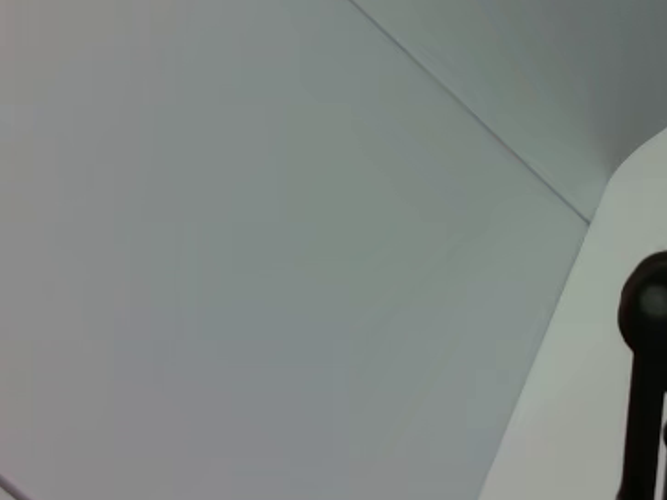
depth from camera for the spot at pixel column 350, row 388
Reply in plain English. Around 54.1 cm.
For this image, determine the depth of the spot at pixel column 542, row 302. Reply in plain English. Approximately 66.9 cm.
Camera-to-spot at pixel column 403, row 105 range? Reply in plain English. The camera is 66.9 cm from the spot at pixel column 403, row 105.
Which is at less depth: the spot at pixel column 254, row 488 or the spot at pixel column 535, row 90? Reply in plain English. the spot at pixel column 254, row 488
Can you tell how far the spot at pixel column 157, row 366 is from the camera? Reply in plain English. It's roughly 47.8 cm from the lens.
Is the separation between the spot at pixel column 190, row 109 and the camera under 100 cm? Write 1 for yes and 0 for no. 1
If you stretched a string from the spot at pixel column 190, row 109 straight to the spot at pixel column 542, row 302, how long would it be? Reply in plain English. ~25.0 cm
